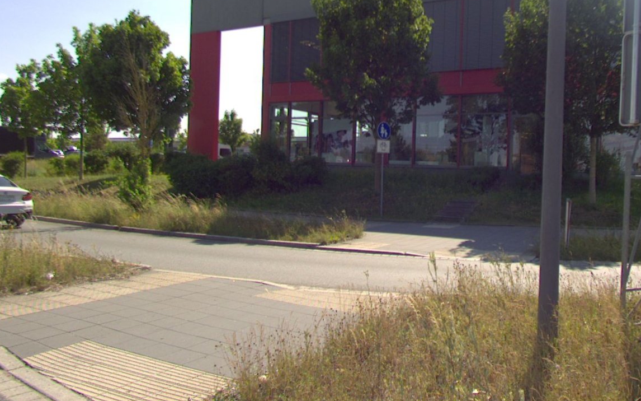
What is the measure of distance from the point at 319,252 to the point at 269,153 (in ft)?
39.7

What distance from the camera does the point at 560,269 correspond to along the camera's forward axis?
9.36m

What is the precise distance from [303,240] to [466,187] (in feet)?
34.7

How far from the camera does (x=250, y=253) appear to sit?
11767mm

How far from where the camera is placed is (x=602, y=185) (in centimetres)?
2030

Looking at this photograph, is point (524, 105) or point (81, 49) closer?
point (524, 105)

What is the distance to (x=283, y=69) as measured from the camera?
31.8 m

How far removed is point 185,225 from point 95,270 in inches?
267

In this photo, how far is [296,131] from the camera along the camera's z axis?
3920 centimetres

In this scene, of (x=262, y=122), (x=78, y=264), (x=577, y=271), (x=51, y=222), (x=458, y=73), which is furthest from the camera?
(x=262, y=122)

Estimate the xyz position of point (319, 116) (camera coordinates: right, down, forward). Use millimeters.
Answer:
(-6, -5538, 37819)

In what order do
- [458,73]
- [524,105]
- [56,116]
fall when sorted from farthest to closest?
1. [56,116]
2. [458,73]
3. [524,105]

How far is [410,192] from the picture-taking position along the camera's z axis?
21.3 m

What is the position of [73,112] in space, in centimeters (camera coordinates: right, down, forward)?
(-1322, -464, 3165)

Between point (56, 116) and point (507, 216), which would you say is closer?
point (507, 216)

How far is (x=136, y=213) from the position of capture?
1774 cm

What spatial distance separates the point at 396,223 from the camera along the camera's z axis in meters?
17.7

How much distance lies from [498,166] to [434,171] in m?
3.00

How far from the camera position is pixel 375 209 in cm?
1998

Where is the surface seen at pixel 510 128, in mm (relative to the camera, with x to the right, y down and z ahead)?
(8626, -3161, 24412)

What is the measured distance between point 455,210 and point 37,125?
22958mm

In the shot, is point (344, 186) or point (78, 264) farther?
point (344, 186)

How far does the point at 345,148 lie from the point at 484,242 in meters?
18.0
